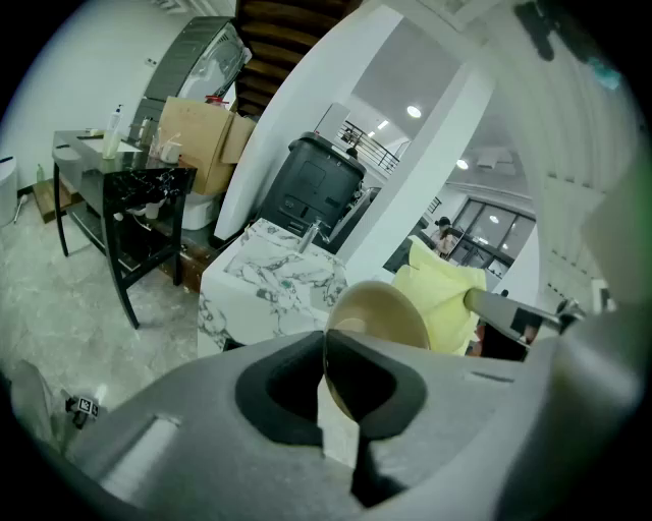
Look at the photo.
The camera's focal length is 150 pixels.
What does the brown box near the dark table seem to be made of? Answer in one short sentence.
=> It seems to be made of cardboard.
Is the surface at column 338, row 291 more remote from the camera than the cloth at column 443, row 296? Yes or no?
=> yes
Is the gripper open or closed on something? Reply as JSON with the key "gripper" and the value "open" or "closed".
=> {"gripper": "closed"}
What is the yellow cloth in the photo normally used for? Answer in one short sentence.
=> A cloth like that is normally used for wiping or cleaning surfaces.
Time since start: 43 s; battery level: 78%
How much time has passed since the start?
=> 43 seconds
